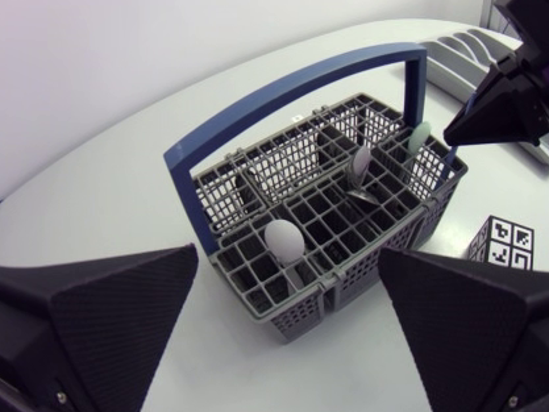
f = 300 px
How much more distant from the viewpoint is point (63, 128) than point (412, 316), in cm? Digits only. 44
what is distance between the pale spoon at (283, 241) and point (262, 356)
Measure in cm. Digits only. 16
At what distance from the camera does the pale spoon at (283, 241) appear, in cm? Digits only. 19
